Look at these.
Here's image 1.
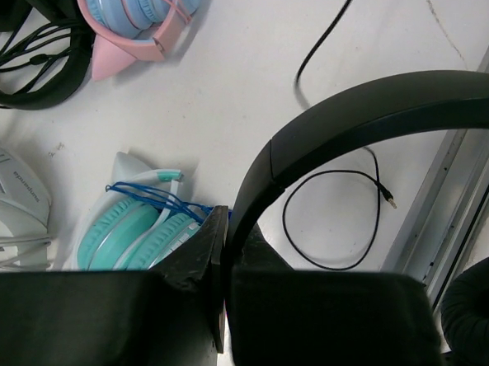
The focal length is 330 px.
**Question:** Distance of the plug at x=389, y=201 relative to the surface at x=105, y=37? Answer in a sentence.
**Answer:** As the crow flies, the surface at x=105, y=37 to the plug at x=389, y=201 is 33.0 centimetres.

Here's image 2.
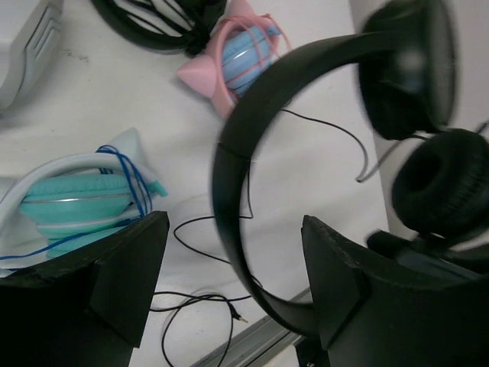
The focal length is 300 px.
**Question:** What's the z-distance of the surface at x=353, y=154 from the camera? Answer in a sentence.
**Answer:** Looking through the camera, the surface at x=353, y=154 is about 60.8 centimetres away.

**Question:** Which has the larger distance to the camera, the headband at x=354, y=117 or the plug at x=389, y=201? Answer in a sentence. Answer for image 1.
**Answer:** In terms of distance to the camera, between the headband at x=354, y=117 and the plug at x=389, y=201 the larger belongs to the plug.

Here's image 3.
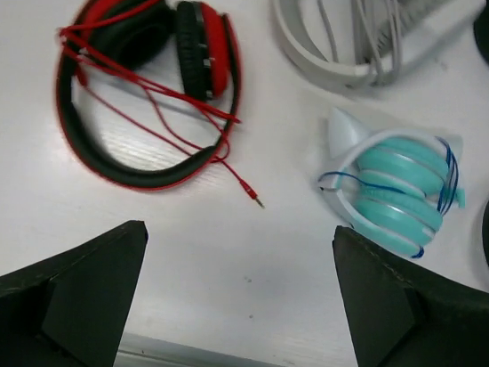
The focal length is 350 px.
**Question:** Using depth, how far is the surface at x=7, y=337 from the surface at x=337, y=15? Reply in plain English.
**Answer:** Straight-line distance, the surface at x=7, y=337 to the surface at x=337, y=15: 42.3 centimetres.

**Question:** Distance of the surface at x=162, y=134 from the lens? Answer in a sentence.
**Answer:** The camera sees the surface at x=162, y=134 at a depth of 36.5 centimetres.

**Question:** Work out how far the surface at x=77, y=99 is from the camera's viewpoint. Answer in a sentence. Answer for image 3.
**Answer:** The distance between the lens and the surface at x=77, y=99 is 35.5 centimetres.

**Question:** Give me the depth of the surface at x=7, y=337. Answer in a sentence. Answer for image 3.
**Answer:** From the lens, the surface at x=7, y=337 is about 6.9 centimetres away.

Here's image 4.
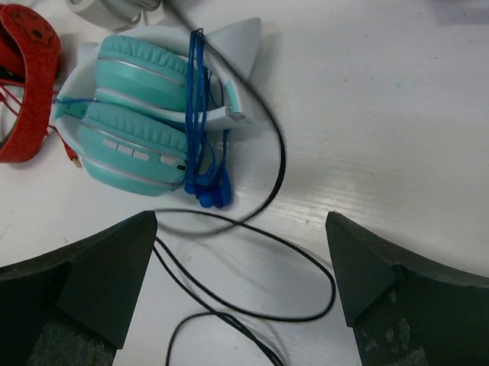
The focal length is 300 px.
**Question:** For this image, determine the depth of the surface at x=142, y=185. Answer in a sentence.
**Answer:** The distance from the camera to the surface at x=142, y=185 is 20.4 centimetres.

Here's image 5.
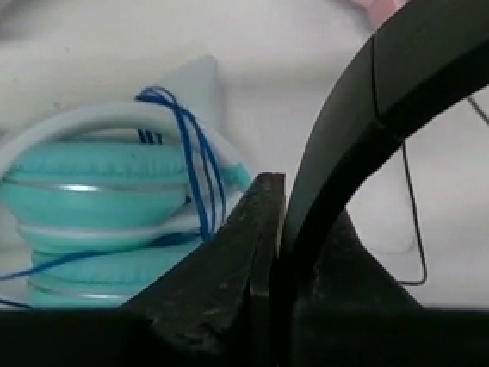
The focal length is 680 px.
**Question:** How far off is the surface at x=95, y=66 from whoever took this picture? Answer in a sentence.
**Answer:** The camera sees the surface at x=95, y=66 at a depth of 38.1 centimetres.

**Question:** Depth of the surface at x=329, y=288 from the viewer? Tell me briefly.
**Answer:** The depth at the surface at x=329, y=288 is 8.8 centimetres.

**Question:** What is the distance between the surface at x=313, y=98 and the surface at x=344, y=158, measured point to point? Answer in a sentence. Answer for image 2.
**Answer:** Measured in 3D, the distance from the surface at x=313, y=98 to the surface at x=344, y=158 is 13.5 centimetres.

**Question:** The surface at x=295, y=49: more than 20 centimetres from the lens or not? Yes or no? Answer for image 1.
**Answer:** Yes.

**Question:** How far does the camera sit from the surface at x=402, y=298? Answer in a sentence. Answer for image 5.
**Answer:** In camera coordinates, the surface at x=402, y=298 has a depth of 8.3 centimetres.

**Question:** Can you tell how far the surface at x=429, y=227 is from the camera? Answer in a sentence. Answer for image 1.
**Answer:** Looking through the camera, the surface at x=429, y=227 is about 31.7 centimetres away.

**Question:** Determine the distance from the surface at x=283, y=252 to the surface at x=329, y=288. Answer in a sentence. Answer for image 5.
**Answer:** The actual distance between the surface at x=283, y=252 and the surface at x=329, y=288 is close to 1.8 centimetres.

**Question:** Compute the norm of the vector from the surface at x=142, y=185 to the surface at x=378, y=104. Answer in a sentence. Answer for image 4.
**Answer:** distance from the surface at x=142, y=185 to the surface at x=378, y=104 is roughly 16.5 centimetres

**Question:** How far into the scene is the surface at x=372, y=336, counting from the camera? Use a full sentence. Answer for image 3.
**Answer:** The camera's distance to the surface at x=372, y=336 comes out to 9.9 centimetres.

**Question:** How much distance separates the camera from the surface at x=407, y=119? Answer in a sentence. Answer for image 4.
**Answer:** In camera coordinates, the surface at x=407, y=119 has a depth of 18.2 centimetres.

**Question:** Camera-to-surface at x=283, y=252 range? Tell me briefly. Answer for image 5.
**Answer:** The surface at x=283, y=252 sits 10.4 centimetres from the camera.

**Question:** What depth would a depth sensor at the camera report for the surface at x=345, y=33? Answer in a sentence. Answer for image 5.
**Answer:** The z-distance from the camera to the surface at x=345, y=33 is 43.5 centimetres.

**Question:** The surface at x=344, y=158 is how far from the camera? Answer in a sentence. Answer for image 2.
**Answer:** The surface at x=344, y=158 has a depth from the camera of 58.9 centimetres.

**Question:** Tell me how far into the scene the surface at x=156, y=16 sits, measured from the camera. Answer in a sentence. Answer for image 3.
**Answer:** In camera coordinates, the surface at x=156, y=16 has a depth of 29.7 centimetres.

